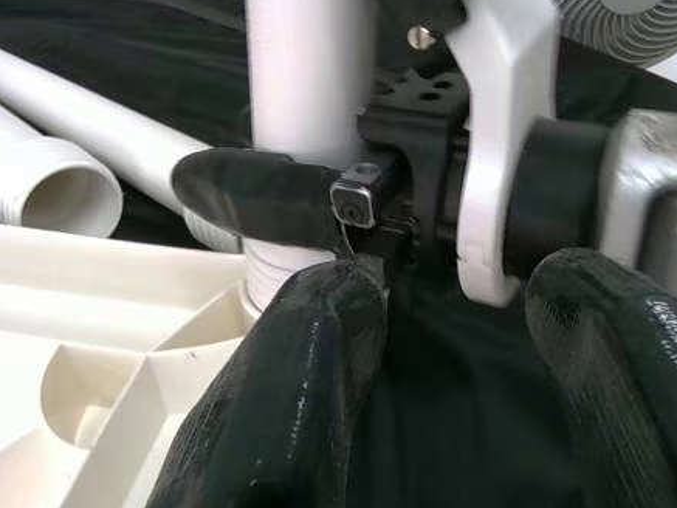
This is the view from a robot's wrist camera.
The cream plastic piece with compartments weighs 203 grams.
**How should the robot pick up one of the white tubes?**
Grip it gently around its sides.

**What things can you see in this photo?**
There are black gripper fingers, white plastic tubes, a cream molded plastic piece with compartments, a black and white mechanical assembly, and part of a fan-like grille, with dark fabric behind.

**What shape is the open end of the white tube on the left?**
It is round, like a ring with a hollow middle.

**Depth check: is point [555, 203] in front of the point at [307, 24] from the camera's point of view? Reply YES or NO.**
YES.

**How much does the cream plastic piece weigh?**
203 grams

